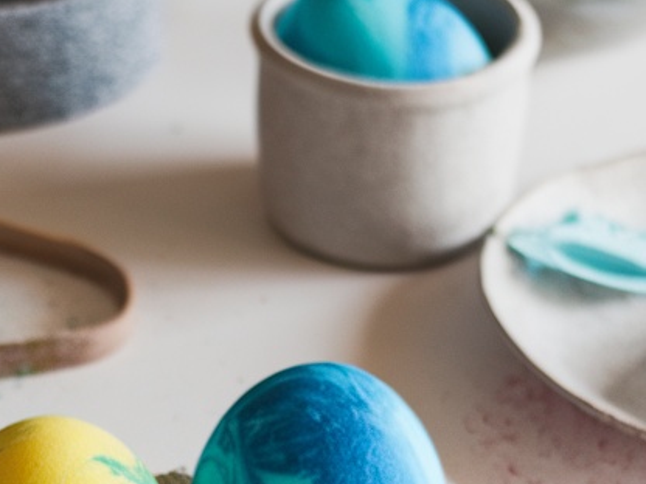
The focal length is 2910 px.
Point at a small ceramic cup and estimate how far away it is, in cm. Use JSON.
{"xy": [393, 137], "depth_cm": 64.4}
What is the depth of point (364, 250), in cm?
66.9
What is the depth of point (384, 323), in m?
0.655
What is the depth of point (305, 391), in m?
0.520
